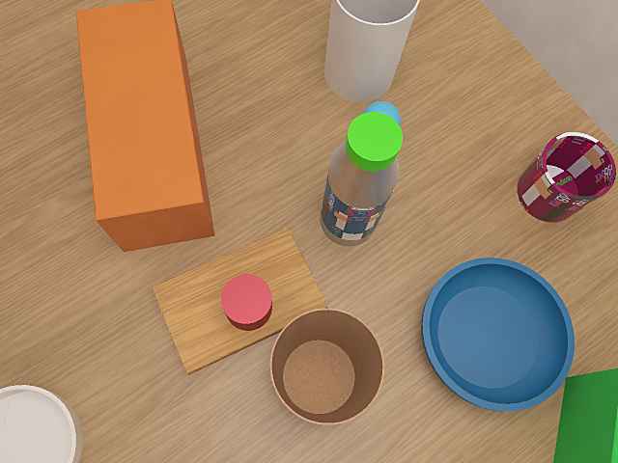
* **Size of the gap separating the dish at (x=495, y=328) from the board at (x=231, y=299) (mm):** 65
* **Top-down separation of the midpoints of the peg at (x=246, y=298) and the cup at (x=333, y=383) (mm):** 67
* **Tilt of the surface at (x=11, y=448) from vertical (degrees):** 90
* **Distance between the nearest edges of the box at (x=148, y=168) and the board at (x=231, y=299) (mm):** 19
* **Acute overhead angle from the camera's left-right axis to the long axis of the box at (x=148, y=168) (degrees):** 78
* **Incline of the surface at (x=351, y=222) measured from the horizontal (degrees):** 90
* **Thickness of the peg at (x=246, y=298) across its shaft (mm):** 33
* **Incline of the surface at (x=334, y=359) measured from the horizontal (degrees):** 0
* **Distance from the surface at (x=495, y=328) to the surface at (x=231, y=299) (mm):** 189
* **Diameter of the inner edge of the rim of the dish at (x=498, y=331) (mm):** 95
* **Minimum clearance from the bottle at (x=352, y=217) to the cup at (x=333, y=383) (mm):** 65
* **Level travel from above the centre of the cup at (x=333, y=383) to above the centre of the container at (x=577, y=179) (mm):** 229
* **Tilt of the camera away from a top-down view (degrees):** 19
